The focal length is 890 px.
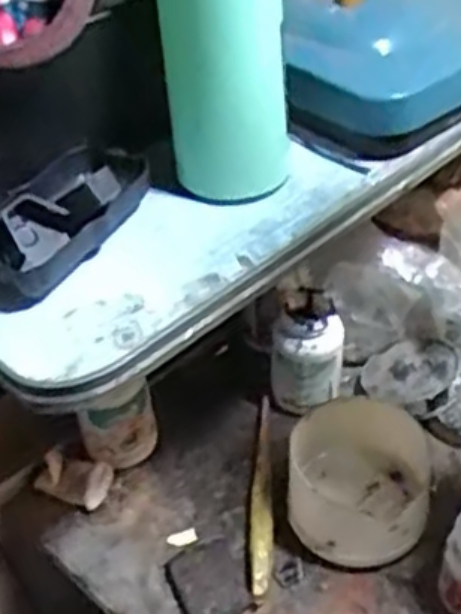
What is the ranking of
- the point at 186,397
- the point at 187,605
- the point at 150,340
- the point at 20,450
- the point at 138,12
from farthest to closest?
1. the point at 186,397
2. the point at 20,450
3. the point at 187,605
4. the point at 138,12
5. the point at 150,340

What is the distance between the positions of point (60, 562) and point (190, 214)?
0.777 feet

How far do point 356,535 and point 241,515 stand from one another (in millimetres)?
88

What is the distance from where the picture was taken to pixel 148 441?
23.54 inches

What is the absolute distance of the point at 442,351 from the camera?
0.636 metres

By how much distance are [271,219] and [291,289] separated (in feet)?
0.449

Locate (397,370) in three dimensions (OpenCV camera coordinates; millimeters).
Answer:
(121, 46, 637)

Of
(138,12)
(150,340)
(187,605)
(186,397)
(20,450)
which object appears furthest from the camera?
(186,397)

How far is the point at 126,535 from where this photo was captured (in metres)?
0.570

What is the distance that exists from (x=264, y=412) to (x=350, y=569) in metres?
0.132

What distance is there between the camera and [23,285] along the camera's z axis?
45.0 centimetres

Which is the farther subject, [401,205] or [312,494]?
[401,205]

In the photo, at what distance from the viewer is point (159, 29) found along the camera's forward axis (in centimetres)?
47.9

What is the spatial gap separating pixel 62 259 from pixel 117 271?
3.2 centimetres

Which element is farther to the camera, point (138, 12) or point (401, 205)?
point (401, 205)

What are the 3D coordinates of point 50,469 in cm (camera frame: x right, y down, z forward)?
(-11.8, 10.7, 59.2)

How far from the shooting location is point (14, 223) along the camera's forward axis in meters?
0.465

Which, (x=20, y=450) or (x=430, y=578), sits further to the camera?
(x=20, y=450)

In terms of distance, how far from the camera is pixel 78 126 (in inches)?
19.47

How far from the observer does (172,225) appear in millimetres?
494

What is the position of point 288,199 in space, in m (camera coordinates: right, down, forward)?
(0.033, -0.061, 0.506)

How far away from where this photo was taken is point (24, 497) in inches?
24.02
